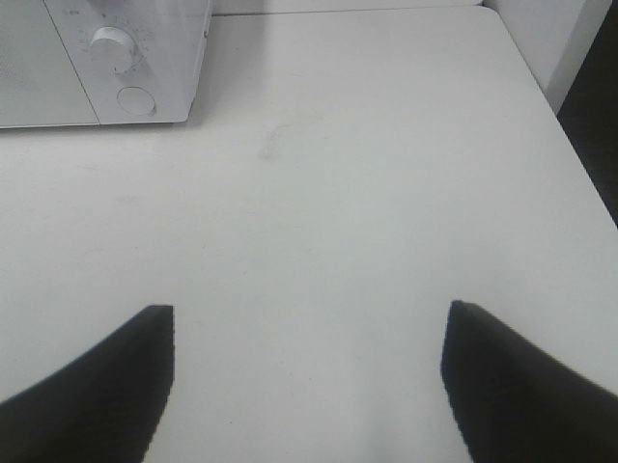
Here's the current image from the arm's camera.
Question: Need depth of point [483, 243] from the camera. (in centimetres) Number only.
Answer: 43.0

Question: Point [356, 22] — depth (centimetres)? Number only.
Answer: 67.0

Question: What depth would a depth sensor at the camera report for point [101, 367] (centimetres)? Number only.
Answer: 8.6

